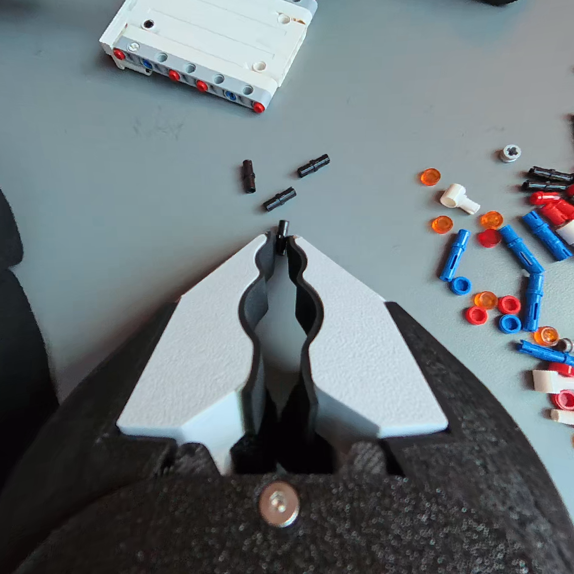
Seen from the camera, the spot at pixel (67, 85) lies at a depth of 18 cm.
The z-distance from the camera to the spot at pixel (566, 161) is 15 cm.
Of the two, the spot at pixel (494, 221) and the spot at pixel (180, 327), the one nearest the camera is the spot at pixel (180, 327).
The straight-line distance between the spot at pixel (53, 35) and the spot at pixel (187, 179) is 14 cm.
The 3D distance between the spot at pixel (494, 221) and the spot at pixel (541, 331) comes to 5 cm.
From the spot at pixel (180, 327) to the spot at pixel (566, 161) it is 18 cm.
